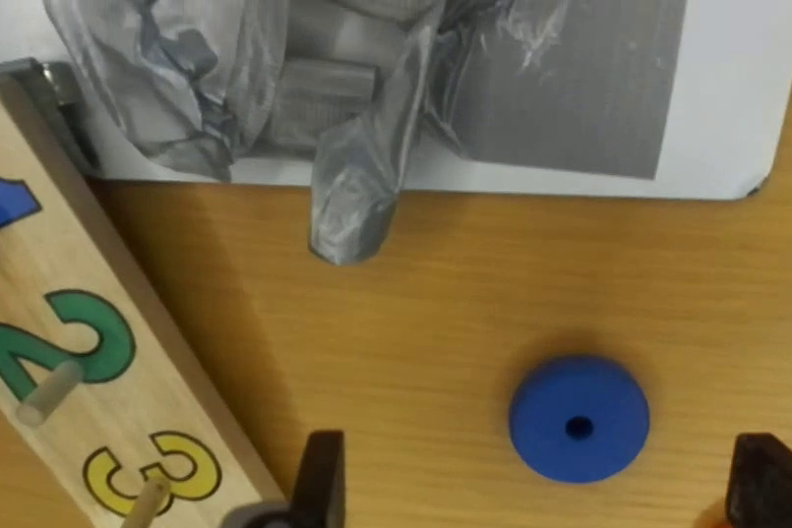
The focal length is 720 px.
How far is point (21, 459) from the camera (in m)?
0.235
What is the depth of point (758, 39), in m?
0.157
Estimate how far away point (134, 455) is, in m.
0.205
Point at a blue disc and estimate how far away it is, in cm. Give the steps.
Location: (578, 406)
Endpoints: (509, 419), (648, 419)
Span in the image = 648 - 509 = 139 px
True span ~ 3.7 cm
Distance = focal length * true span / span in the image = 720 * 3.7 / 139 = 19.2 cm
